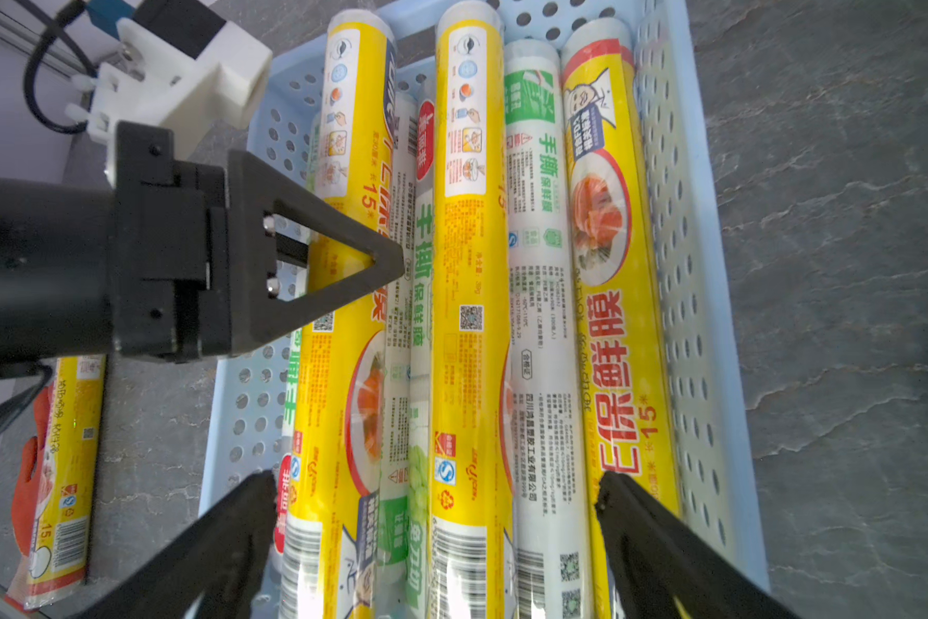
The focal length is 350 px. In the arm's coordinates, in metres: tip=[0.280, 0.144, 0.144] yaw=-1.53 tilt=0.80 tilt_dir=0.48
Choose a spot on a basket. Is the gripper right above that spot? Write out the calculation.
Basket: pixel (707, 396)
Where the gripper would land: (488, 463)
Error right in the image ≈ 0.081 m
Error up in the image ≈ 0.026 m
Image right, in the arm's axes = (cos(yaw), sin(yaw)) = (cos(-1.53), sin(-1.53)) = (0.041, -0.999)
Image up, in the arm's axes = (-sin(yaw), cos(yaw)) = (0.999, 0.041)
Move = error right × image right + error up × image up = 0.081 × (0.041, -0.999) + 0.026 × (0.999, 0.041) = (0.029, -0.080) m
Goal = tip + move = (0.280, 0.144) + (0.029, -0.080) = (0.309, 0.064) m
Distance to move = √(0.029² + (-0.080)²) = 0.085 m
Lined up (within 0.02 m)? 0.085 ≥ 0.02, so no
